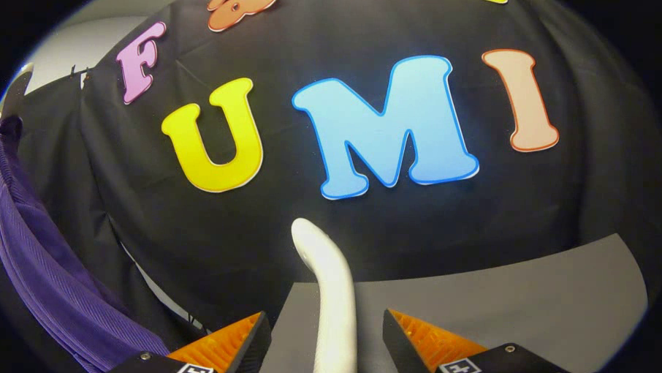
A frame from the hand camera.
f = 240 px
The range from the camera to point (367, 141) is 49 centimetres.
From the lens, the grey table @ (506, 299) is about 19 centimetres away.
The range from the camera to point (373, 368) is 17 centimetres.
